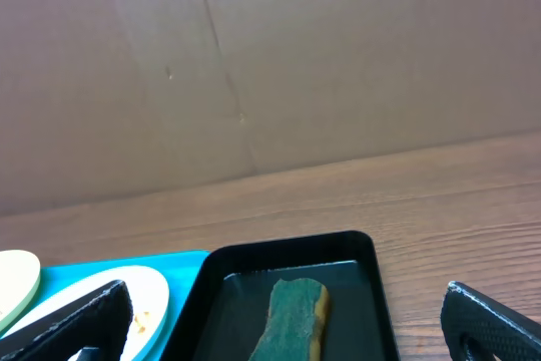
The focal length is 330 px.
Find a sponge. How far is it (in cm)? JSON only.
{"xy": [300, 297], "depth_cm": 30.0}
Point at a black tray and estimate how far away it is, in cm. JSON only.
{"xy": [219, 327], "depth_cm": 32.0}
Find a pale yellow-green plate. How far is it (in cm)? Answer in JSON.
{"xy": [3, 272], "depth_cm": 47.2}
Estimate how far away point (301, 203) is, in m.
0.519
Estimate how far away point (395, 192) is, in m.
0.486
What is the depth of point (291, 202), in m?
0.530
